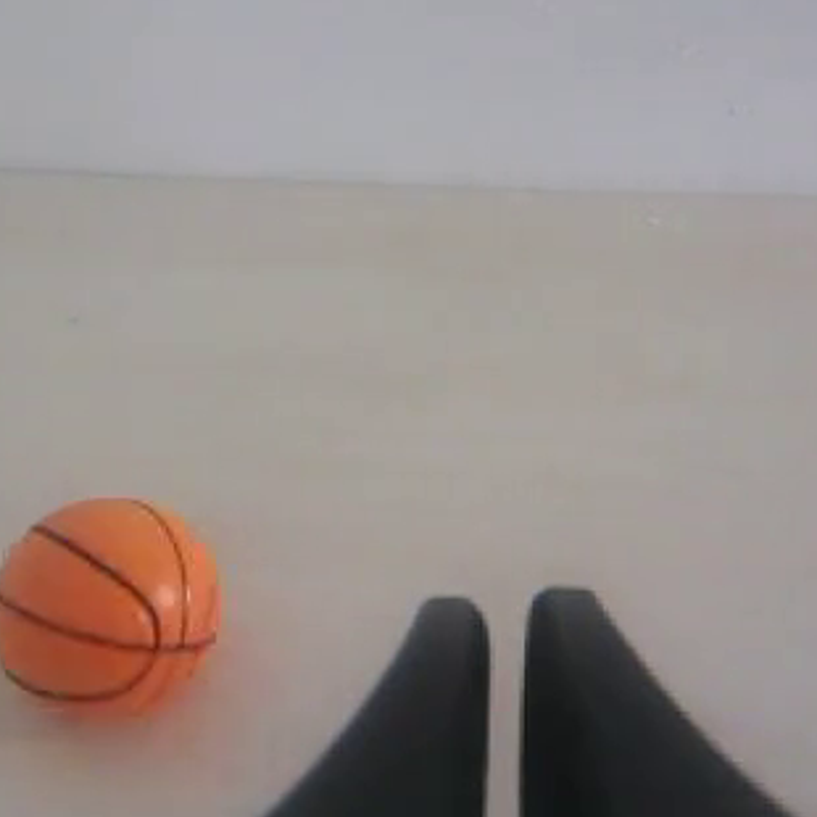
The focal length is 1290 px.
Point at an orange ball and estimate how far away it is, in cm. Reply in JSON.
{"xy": [109, 602], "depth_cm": 35.0}
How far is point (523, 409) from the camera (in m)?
0.51
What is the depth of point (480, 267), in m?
0.62
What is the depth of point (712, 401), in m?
0.52
